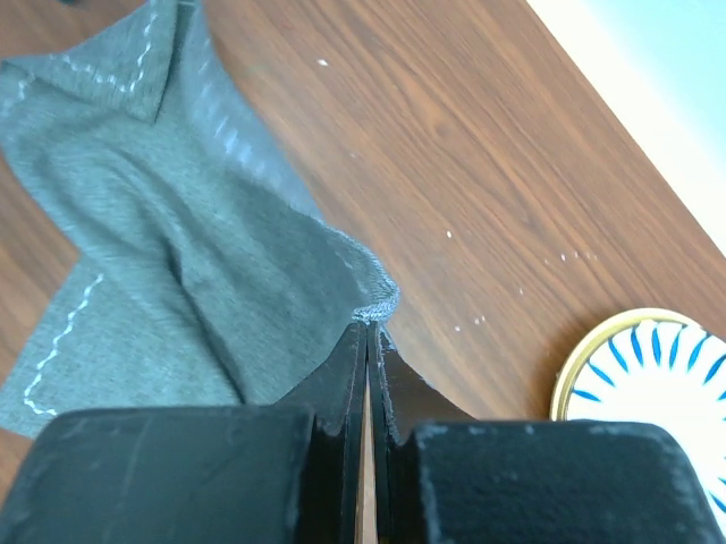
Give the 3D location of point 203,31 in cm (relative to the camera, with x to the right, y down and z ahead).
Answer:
(-14.0, -20.6, 36.7)

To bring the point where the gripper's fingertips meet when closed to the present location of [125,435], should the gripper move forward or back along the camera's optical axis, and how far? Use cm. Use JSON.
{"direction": "back", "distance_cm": 11.7}

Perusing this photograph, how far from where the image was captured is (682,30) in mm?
369

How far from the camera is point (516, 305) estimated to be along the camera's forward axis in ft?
1.354

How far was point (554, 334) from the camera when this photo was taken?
0.417 m

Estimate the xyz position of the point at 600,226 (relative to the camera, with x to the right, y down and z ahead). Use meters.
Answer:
(0.224, -0.052, 0.434)

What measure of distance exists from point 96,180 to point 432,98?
297 millimetres

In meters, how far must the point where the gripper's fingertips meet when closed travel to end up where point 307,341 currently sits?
0.234

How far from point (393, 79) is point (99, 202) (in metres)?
0.272

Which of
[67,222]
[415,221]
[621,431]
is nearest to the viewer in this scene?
[621,431]

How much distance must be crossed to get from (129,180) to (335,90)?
0.190 metres

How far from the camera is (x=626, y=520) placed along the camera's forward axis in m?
0.029

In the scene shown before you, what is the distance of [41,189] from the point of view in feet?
1.122

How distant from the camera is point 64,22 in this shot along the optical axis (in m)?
0.361

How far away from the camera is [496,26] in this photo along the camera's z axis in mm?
428

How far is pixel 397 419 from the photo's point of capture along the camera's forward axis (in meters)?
0.073

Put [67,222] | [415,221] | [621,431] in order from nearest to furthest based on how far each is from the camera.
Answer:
[621,431] < [67,222] < [415,221]

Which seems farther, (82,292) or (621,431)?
(82,292)

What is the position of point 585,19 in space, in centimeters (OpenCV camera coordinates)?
(20.6, -25.0, 42.5)

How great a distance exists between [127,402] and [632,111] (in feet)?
1.759

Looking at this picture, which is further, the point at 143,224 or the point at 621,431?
the point at 143,224

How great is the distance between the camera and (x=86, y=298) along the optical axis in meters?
0.350

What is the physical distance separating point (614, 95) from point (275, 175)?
13.57 inches

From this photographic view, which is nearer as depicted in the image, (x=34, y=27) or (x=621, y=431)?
(x=621, y=431)

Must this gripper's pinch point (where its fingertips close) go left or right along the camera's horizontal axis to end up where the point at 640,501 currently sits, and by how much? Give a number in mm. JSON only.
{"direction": "right", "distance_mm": 20}

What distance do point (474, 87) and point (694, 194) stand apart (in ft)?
0.836

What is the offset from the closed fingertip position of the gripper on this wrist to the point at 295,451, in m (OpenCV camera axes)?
(-0.005, -0.004, -0.115)
